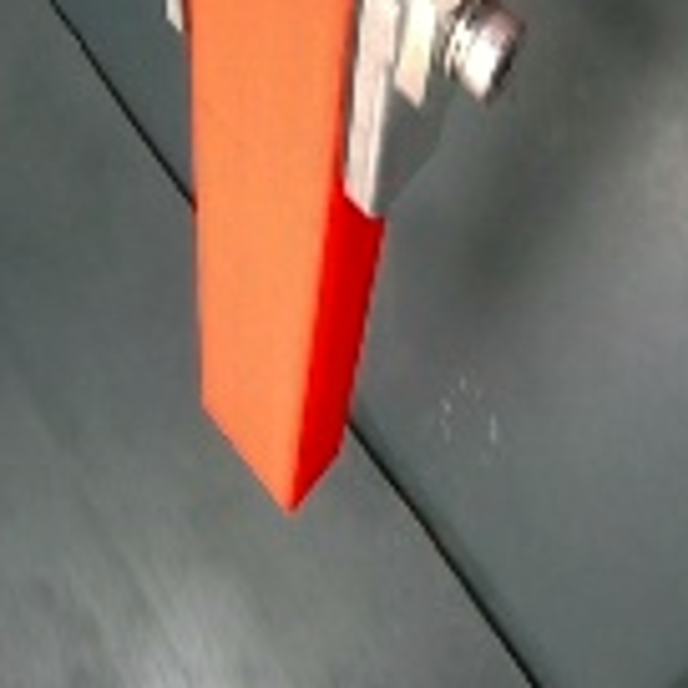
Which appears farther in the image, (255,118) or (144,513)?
(144,513)

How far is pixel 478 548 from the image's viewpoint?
1.327ft

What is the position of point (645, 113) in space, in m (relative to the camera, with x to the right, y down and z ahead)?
(0.123, -0.072, 0.333)

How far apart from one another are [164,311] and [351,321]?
10.10 inches

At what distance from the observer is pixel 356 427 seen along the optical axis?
0.426m

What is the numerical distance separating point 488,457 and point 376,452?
0.196 feet

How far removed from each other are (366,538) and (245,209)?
0.833ft

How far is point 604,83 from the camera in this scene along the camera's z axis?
13.29 inches

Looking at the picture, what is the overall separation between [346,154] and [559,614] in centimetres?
29.6

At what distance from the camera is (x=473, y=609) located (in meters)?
0.398

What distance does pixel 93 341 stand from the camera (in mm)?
423

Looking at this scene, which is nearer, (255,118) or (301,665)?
(255,118)

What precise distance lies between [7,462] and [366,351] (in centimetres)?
19.3

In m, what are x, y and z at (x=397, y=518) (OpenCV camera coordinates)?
(0.025, 0.064, 0.406)

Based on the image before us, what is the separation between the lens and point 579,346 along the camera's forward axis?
36.3cm

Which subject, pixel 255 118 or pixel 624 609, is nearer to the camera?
pixel 255 118

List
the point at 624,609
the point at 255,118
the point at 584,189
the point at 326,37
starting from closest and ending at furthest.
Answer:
the point at 326,37 < the point at 255,118 < the point at 584,189 < the point at 624,609

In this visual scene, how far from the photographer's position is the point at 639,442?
1.175ft

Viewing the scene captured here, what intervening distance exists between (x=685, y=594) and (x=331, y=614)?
155 mm

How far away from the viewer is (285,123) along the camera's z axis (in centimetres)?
14.1

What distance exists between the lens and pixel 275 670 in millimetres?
387

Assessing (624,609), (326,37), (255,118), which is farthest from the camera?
(624,609)

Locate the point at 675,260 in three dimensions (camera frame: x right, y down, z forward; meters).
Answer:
(0.135, -0.027, 0.338)
